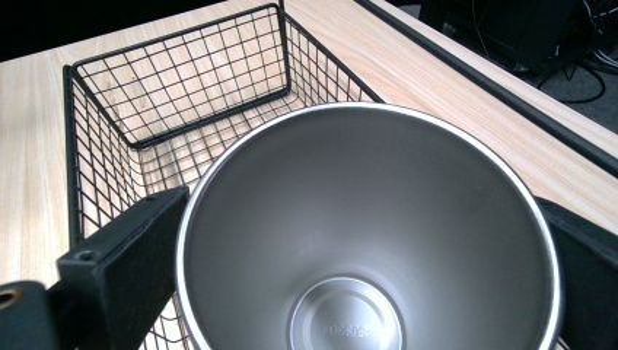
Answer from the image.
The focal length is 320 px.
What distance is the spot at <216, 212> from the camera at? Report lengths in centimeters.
7.2 centimeters
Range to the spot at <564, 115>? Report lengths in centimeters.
25.7 centimeters
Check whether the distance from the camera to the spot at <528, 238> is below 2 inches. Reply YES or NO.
NO
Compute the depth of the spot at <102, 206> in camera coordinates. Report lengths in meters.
0.223 meters
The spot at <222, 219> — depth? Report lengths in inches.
2.9 inches
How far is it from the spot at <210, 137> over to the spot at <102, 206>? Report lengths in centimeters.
9.2 centimeters
